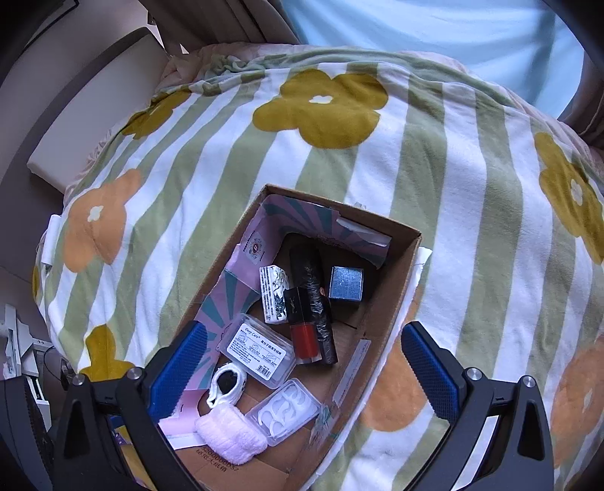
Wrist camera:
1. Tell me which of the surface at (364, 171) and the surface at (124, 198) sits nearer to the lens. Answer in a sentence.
Pretty sure it's the surface at (364, 171).
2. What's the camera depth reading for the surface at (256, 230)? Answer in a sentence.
That's 23.9 cm.
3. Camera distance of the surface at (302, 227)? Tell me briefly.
About 27.7 cm.
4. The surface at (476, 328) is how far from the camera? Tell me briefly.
Maybe 21.7 cm.
